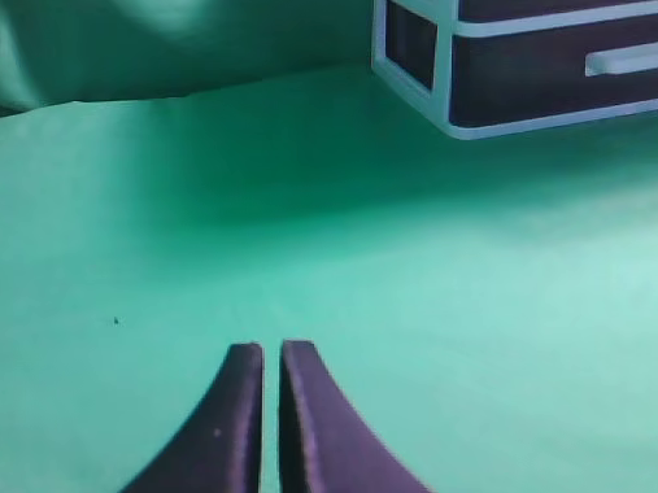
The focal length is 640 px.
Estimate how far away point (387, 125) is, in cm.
62.1
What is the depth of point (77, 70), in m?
0.704
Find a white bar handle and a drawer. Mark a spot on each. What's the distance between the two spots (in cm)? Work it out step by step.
White bar handle: pixel (649, 56), depth ≈ 55.4 cm
Drawer: pixel (526, 75), depth ≈ 56.4 cm
Offset across the image ≈ 10.2 cm
Depth offset = 56.4 - 55.4 = 1.0 cm
Total distance = sqrt(offset across the image^2 + depth offset^2) = sqrt(10.2^2 + 1.0^2) = 10.2 cm
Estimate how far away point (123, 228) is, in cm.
49.1
